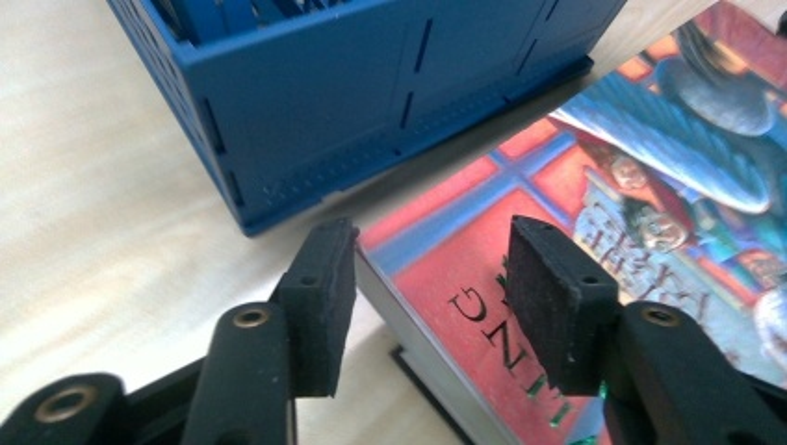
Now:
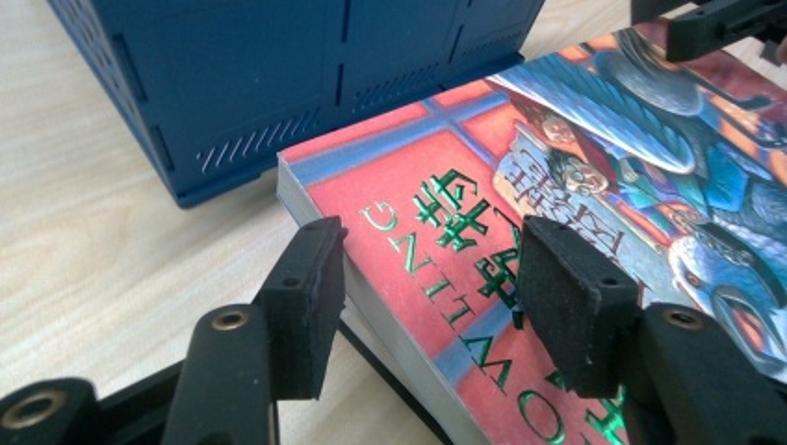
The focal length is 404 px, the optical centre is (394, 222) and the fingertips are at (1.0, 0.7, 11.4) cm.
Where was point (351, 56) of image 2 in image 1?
[422, 83]
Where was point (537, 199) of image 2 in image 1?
[617, 263]
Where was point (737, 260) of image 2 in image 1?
out of view
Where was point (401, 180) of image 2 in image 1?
[483, 258]
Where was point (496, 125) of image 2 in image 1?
[566, 175]
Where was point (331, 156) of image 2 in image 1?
[408, 237]
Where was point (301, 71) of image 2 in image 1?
[371, 104]
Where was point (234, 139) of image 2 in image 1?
[300, 172]
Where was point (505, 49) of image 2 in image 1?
[576, 54]
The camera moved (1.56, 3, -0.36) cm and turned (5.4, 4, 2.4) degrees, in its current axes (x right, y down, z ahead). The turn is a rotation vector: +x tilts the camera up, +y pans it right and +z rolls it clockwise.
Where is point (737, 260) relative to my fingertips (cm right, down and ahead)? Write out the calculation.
Match in image 1: out of view, so can't triangulate
Depth by eye ≈ 13.0 cm
Right of the camera ≈ 11.2 cm
Down from the camera ≈ 1.2 cm
Offset = (right, down, depth) − fingertips = (11.2, 1.2, 13.0) − (1.0, 0.7, 11.4) = (10.2, 0.5, 1.6) cm
Between the fingers? no
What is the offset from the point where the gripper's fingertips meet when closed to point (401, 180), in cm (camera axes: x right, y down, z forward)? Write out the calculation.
Match in image 1: (483, 258)
Lens distortion: small
With the camera's turn undone = (483, 258) rotated by (-5.4, -4, -2.4) degrees = (457, 293)
Shift in y = 293 − 180 = 113 px
Pixels from centre = 293 − 222 = 71 px
Depth = (focal length × move down − pixels from centre × move ahead) ÷ shift = (404 × 3 − 71 × (-0.36)) ÷ 113 = (1212 − (-25.56)) ÷ 113 = 1237.56 ÷ 113 = 11.0 cm
Right of the camera = (x − centre x) × depth ÷ focal length = (401 − 394) × 11.0 ÷ 404 = 0.2 cm
Down from the camera = (y − centre y) × depth ÷ focal length = (180 − 222) × 11.0 ÷ 404 = -1.1 cm
Offset = (right, down, depth) − fingertips = (0.2, -1.1, 11.0) − (1.0, 0.7, 11.4) = (-0.8, -1.8, -0.4) cm
Between the fingers? no
